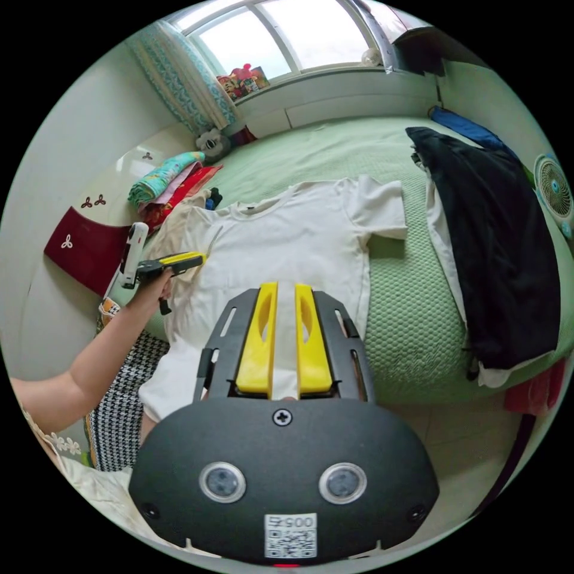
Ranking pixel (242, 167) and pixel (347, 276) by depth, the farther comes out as pixel (242, 167).
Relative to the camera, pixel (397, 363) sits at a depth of 0.16 m.
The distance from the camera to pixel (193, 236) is 0.42 m.
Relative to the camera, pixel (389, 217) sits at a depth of 0.23 m.
